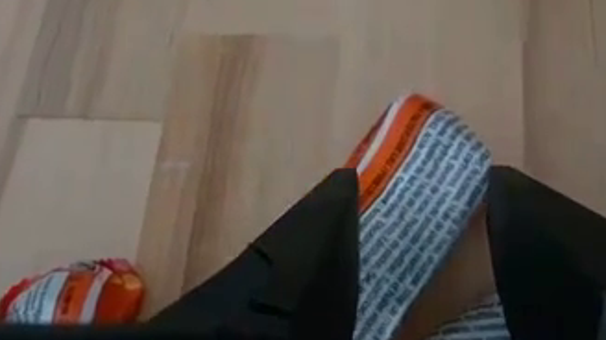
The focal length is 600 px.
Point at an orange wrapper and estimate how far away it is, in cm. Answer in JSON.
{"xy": [84, 292], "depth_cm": 13.1}
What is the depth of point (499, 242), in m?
0.096
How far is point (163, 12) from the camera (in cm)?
17.1
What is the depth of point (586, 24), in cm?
14.9
